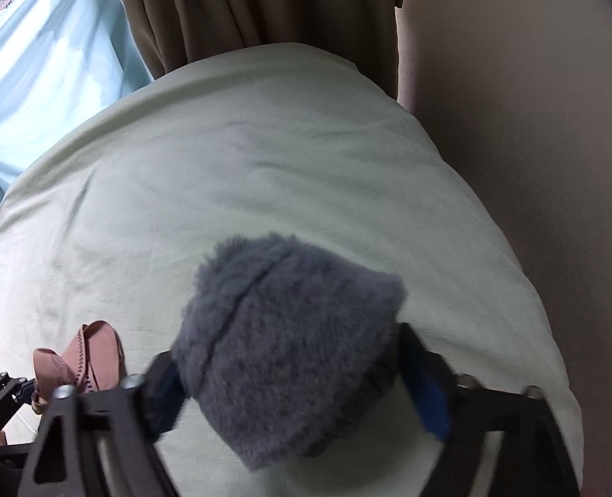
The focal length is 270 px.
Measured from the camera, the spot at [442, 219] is 156 mm away.
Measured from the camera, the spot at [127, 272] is 174 mm away.
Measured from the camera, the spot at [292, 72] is 306 mm away.
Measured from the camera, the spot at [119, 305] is 159 mm away.
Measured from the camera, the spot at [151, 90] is 329 mm away.
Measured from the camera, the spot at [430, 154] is 192 mm away.
